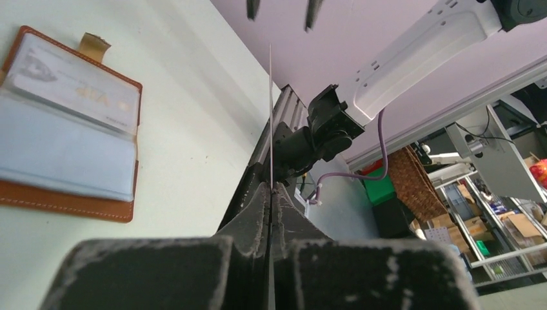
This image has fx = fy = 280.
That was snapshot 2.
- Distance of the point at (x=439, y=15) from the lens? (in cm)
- 33.0 cm
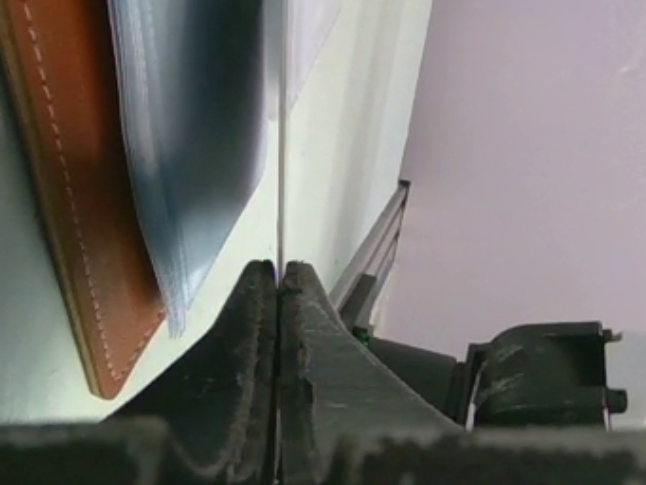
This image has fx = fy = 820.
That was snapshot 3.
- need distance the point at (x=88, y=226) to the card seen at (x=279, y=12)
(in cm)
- 7.2 cm
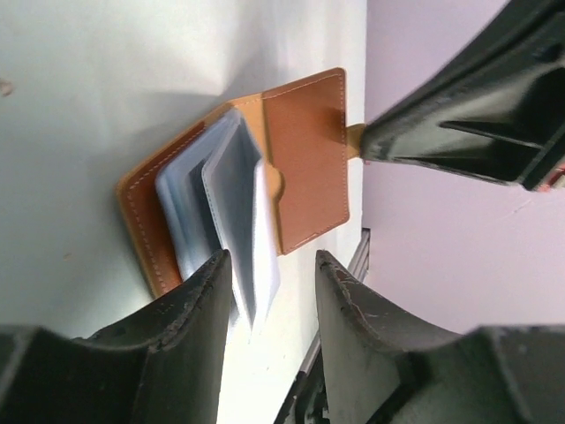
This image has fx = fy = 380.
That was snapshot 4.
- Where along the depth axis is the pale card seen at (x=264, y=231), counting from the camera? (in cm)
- 17.6 cm
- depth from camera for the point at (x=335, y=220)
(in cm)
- 25.0 cm
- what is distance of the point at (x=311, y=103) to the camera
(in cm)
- 20.5 cm
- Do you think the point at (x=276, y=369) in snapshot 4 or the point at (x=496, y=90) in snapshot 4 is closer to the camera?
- the point at (x=496, y=90) in snapshot 4
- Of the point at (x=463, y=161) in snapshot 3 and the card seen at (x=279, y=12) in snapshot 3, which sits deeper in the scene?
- the point at (x=463, y=161) in snapshot 3
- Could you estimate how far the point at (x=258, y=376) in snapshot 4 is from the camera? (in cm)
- 25.4 cm
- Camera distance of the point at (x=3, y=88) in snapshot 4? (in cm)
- 8.8 cm
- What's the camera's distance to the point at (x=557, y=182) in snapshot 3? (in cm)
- 71.3 cm
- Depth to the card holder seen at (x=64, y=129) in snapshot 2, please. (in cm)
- 20.8 cm
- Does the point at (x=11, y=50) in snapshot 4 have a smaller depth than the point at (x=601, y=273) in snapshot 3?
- yes
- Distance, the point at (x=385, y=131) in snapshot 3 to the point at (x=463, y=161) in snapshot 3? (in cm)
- 23.6 cm
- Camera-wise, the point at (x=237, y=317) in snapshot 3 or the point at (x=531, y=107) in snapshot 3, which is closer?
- the point at (x=237, y=317) in snapshot 3
